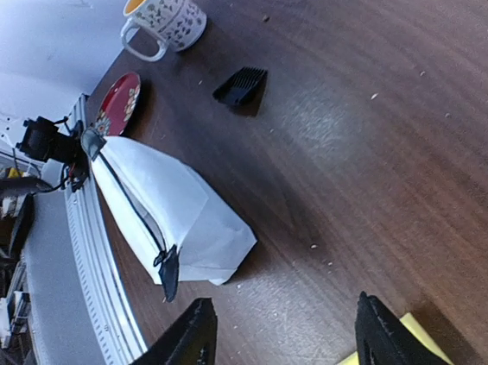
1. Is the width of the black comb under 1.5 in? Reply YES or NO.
NO
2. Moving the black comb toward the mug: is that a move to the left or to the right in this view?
Left
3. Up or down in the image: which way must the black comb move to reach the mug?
Up
